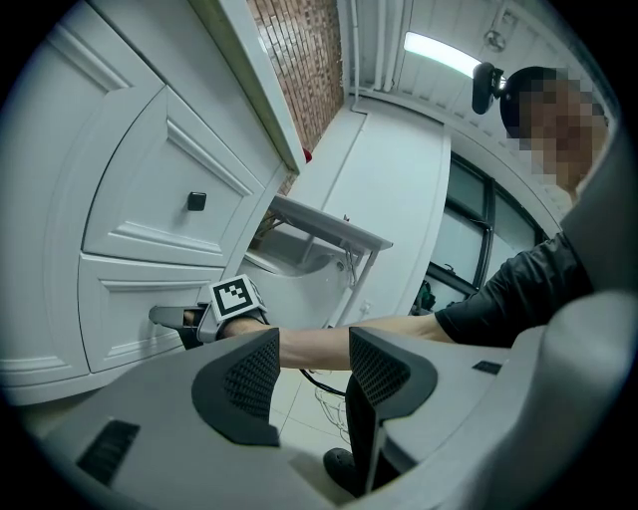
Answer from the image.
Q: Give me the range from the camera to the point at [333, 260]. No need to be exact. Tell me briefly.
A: Maybe 76 cm.
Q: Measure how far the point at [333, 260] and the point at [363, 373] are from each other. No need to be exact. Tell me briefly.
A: Approximately 67 cm.
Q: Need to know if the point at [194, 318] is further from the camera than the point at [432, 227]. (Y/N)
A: N
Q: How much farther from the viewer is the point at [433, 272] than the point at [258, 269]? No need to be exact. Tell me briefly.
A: Around 71 cm deeper.
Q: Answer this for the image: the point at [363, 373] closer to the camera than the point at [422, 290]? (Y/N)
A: Y
